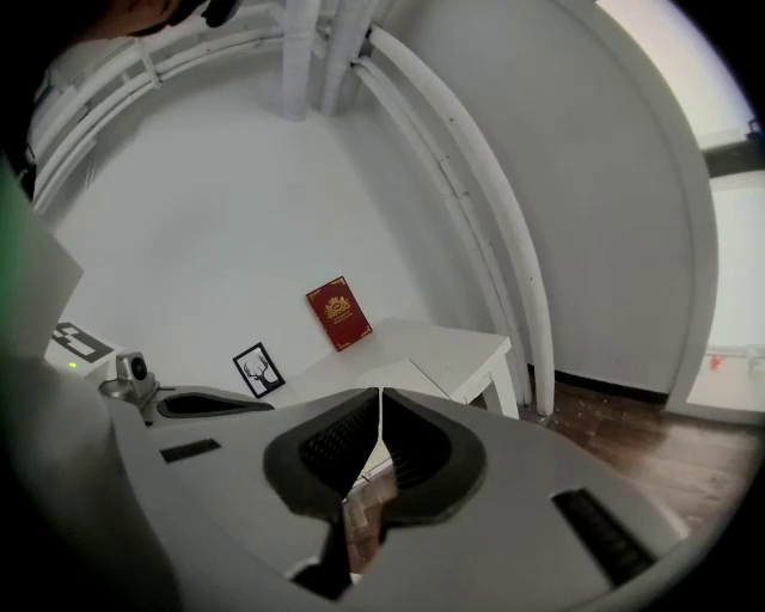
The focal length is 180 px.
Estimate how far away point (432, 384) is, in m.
0.294
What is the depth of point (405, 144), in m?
0.898
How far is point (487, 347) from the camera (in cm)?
30.5
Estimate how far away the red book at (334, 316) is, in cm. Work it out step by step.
Physical span ≈ 17.5 cm
Edges: (321, 324), (357, 303)
Span in the image = √((357 − 321)² + (324 − 303)²) = 42 px
Distance from the camera = focal length × physical span / span in the image = 180 × 17.5 / 42 = 75.0 cm
